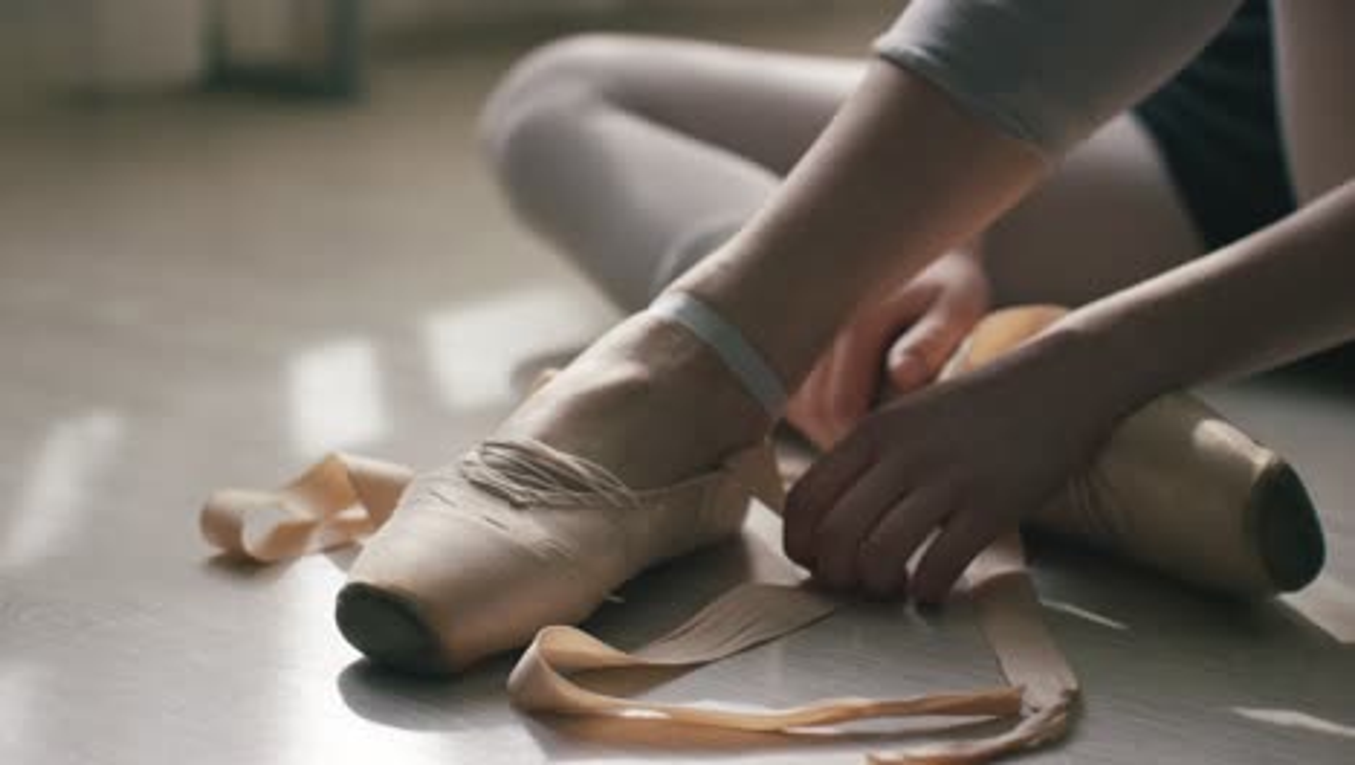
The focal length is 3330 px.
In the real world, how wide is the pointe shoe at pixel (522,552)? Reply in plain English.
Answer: Best guess: 8 centimetres.
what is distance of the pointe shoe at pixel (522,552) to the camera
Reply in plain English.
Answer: Around 145 centimetres.
